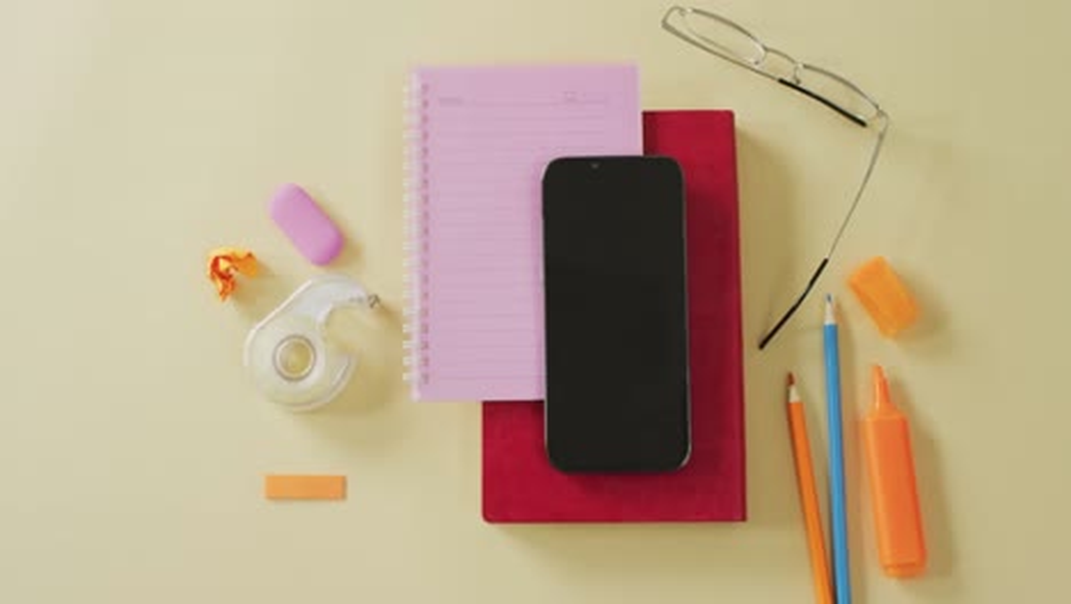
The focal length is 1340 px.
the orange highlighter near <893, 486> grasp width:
2 centimeters
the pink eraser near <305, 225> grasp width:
2 centimeters
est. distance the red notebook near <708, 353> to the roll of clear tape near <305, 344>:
21 centimeters
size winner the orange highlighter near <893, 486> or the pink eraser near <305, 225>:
The orange highlighter
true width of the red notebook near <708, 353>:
13 centimeters
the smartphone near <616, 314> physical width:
7 centimeters
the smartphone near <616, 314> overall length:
16 centimeters
